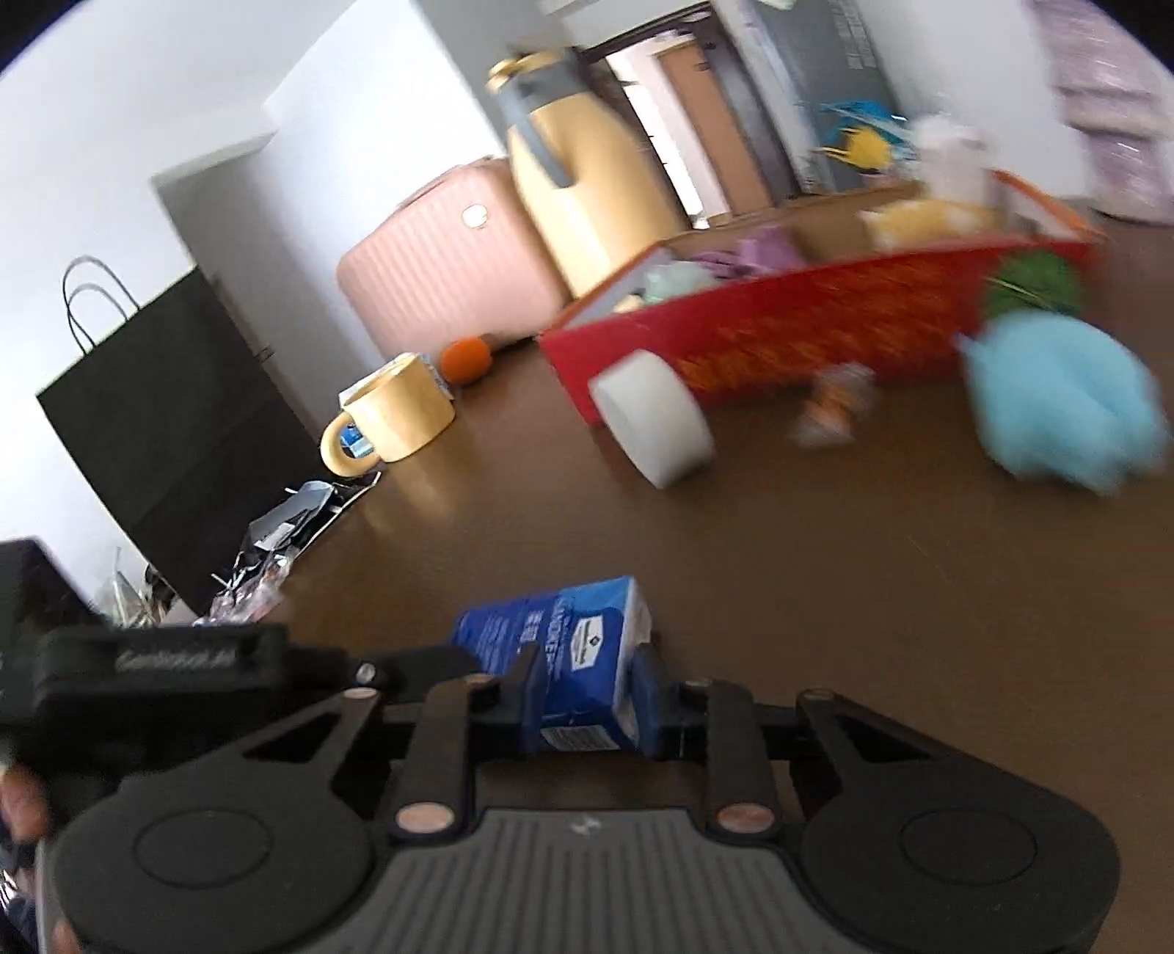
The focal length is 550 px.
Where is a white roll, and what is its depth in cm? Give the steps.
Pixel: (654, 419)
Edges: (618, 362), (688, 472)
Apparent size = sqrt((688 - 618)^2 + (472 - 362)^2) = 130 px
Physical size: about 6.2 cm
Distance from the camera = focal length * physical size / apparent size = 550 * 6.2 / 130 = 26.2 cm
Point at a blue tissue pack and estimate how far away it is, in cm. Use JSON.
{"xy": [566, 639], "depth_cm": 15.3}
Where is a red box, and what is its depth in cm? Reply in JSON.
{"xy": [808, 338], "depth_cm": 24.9}
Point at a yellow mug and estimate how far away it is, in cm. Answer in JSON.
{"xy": [397, 419], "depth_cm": 51.0}
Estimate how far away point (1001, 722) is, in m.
0.11
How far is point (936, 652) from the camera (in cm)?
13.6
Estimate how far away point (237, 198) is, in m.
2.89
